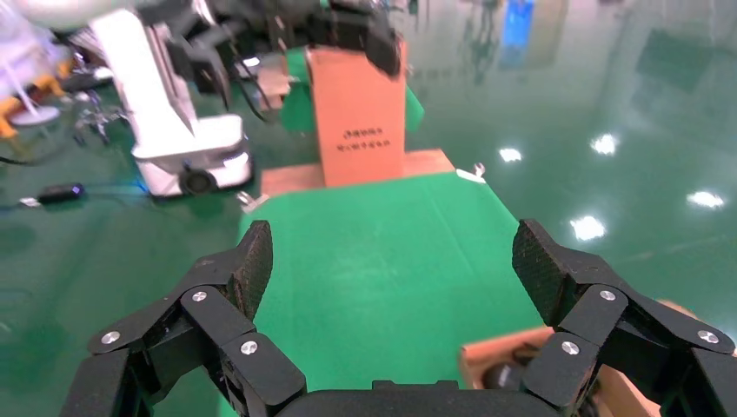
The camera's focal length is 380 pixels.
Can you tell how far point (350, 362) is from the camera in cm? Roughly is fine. 49 cm.
